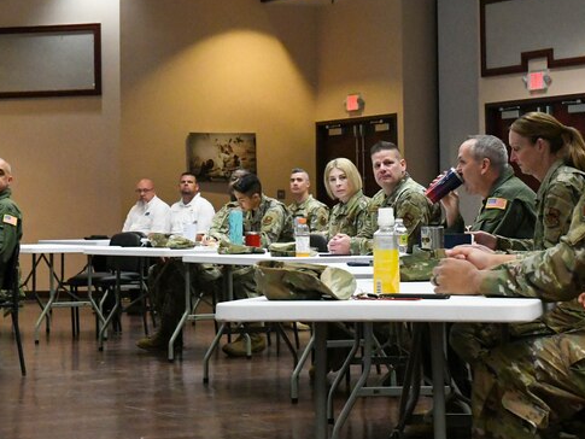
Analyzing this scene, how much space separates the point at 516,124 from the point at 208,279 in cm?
467

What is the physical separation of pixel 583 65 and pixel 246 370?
6075 millimetres

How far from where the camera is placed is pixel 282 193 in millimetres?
15644

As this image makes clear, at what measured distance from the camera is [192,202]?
1218 cm

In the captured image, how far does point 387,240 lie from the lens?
3.33 meters

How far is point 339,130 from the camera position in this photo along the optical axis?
15548 millimetres

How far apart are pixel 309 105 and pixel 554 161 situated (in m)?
11.7

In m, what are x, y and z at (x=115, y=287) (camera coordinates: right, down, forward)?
(-1.26, 0.48, 9.68)

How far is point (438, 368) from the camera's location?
10.5 ft

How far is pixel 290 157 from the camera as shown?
15.8 m

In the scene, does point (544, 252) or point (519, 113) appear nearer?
point (544, 252)

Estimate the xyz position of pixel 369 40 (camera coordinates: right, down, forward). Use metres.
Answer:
(0.84, -1.95, 15.07)

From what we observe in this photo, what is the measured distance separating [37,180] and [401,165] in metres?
8.15

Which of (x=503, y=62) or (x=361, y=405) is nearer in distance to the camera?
(x=361, y=405)

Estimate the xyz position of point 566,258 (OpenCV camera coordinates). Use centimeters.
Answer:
(61, 9, 311)

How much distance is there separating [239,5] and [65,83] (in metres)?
2.34

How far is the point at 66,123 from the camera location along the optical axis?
14.3m

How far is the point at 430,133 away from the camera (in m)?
14.8

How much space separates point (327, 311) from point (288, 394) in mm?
3884

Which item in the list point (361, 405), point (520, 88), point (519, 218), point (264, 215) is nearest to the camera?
point (519, 218)

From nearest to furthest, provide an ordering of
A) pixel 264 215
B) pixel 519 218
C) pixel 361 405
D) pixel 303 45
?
pixel 519 218, pixel 361 405, pixel 264 215, pixel 303 45

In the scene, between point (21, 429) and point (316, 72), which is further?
point (316, 72)

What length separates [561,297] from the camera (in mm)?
3121
